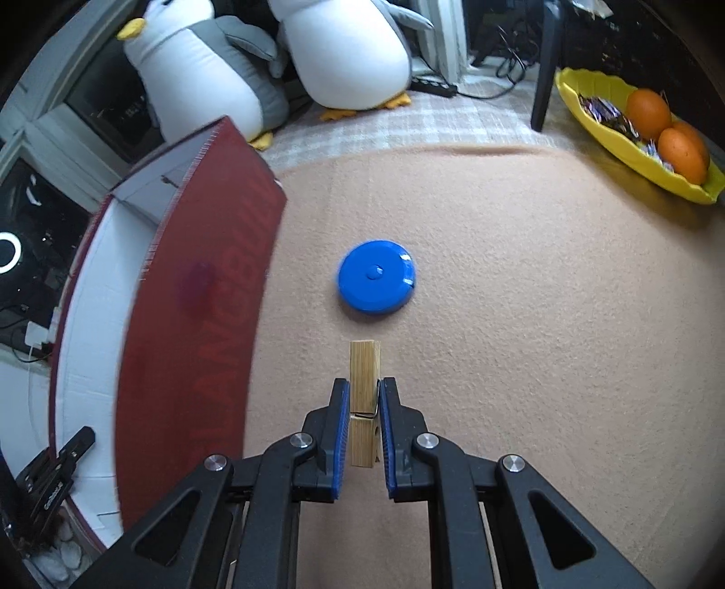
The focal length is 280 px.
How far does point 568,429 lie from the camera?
125 mm

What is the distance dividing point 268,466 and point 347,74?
312 millimetres

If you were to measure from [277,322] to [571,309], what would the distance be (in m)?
0.204

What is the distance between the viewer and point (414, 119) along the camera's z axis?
0.782ft

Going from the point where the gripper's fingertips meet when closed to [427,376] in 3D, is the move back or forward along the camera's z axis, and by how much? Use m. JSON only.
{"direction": "forward", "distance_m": 0.030}

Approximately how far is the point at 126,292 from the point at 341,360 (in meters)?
0.262

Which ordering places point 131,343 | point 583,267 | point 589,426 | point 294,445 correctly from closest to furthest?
point 294,445 → point 131,343 → point 589,426 → point 583,267

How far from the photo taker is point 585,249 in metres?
0.155

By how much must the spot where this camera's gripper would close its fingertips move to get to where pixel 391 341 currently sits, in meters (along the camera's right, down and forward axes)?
(0.015, -0.020, 0.042)

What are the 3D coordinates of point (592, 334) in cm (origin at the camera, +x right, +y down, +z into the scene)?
(14.9, 1.3, 13.8)

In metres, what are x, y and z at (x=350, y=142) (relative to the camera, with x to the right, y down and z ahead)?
(-0.014, -0.174, 0.245)

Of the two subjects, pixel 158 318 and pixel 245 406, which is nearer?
pixel 158 318

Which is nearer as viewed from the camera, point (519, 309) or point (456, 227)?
point (519, 309)

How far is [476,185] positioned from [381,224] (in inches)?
3.29

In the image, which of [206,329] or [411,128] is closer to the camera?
[206,329]

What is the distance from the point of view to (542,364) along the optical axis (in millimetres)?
143

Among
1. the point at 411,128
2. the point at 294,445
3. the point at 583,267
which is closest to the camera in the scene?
the point at 294,445

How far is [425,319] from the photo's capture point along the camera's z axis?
0.170 metres

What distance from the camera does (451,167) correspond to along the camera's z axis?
204 millimetres

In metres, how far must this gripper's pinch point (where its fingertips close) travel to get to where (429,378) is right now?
0.047

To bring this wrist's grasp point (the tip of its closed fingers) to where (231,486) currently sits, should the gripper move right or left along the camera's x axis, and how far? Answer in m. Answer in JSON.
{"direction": "left", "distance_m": 0.037}

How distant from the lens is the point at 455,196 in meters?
0.193

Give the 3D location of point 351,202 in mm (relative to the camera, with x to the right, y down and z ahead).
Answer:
(-10, -91, 214)

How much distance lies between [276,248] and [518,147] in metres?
0.238

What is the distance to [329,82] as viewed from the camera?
0.213 m

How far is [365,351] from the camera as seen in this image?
0.124 m

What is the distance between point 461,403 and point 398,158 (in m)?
0.203
